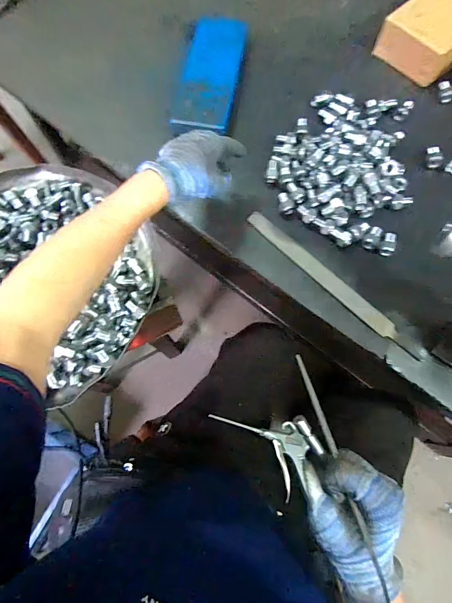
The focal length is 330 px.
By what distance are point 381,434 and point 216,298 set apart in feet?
2.022

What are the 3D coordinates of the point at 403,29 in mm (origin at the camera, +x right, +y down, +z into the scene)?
(291, -445, 538)

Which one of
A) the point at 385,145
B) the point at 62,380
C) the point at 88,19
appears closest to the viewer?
the point at 62,380

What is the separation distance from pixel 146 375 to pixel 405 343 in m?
0.762

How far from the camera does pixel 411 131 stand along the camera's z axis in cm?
56.4

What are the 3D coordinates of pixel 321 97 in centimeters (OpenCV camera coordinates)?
(15.9, -33.9, 54.7)

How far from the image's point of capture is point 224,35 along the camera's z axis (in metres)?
0.558

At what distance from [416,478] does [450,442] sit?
0.189m

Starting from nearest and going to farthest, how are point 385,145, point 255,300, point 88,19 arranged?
point 385,145 → point 88,19 → point 255,300

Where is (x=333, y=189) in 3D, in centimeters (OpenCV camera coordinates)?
(15.3, -15.9, 46.8)

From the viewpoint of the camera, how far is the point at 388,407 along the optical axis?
0.542 m

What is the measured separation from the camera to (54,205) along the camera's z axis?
1.701ft

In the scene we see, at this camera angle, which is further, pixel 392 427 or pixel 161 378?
pixel 161 378

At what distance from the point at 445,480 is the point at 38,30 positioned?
1.471 m

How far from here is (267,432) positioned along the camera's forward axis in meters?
0.526

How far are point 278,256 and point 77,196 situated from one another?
13.59 inches

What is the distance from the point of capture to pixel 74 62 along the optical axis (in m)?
0.666

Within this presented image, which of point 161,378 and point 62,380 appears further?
point 161,378

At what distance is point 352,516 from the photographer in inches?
10.17

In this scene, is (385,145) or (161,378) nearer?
(385,145)

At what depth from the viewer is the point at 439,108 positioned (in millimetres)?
559

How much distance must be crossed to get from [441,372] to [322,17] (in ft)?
2.212

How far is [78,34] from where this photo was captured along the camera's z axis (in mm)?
656
